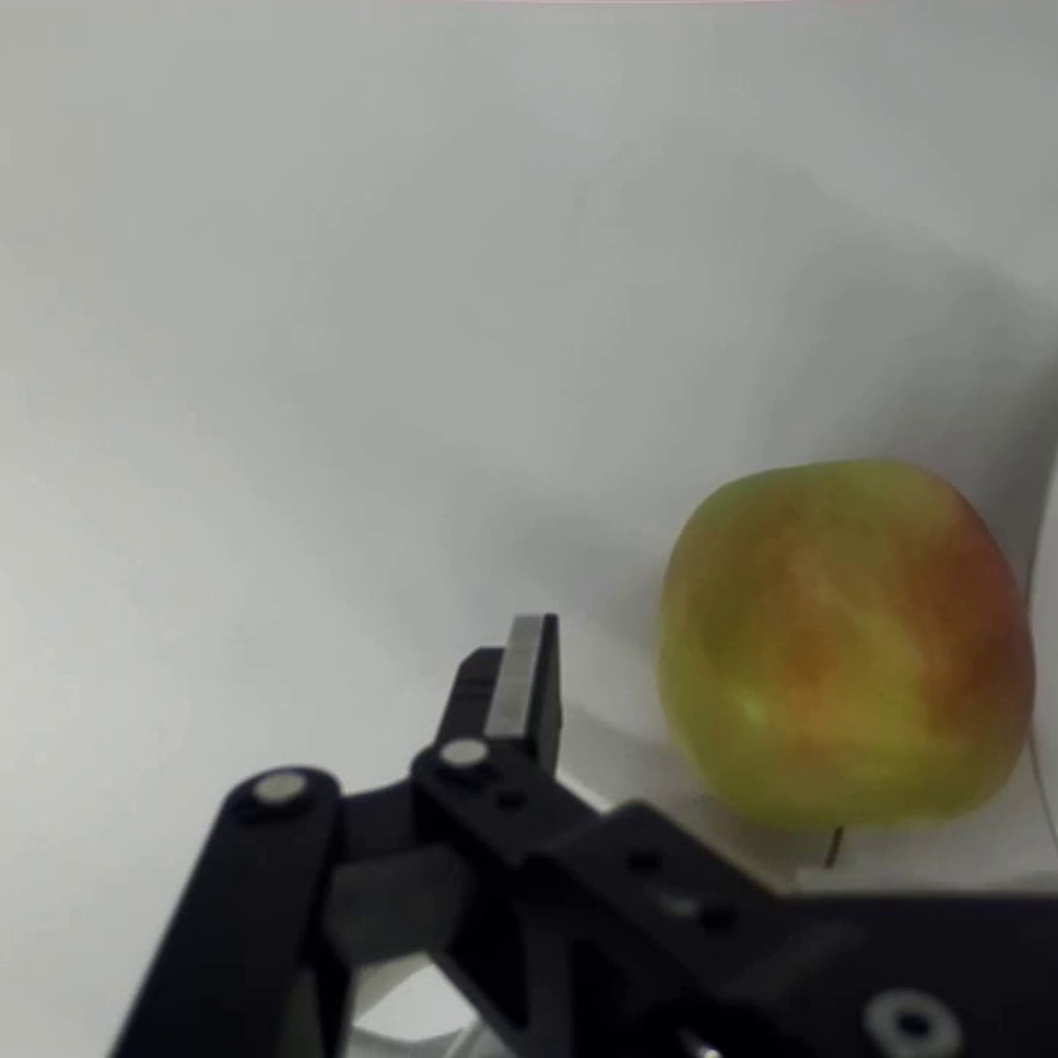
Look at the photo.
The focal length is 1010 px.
What does the apple measure across (cm)? Something like 6.4 centimetres.
